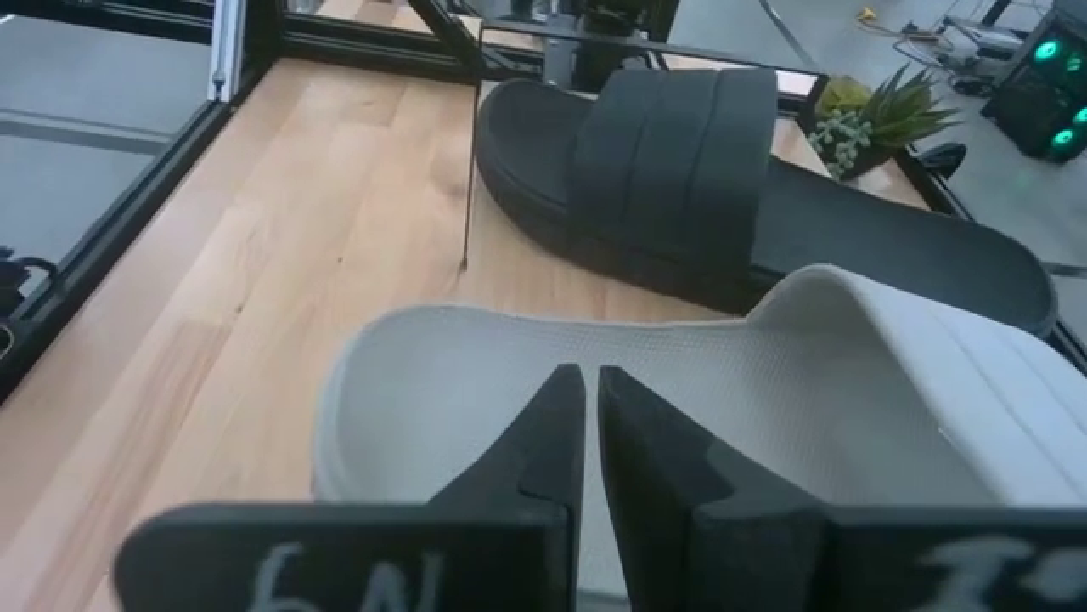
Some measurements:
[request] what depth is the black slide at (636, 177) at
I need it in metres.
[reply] 0.201 m
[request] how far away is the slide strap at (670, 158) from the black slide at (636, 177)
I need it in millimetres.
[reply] 14 mm
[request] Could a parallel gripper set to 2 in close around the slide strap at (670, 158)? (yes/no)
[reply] No
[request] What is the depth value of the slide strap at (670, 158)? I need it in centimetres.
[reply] 20.0 cm
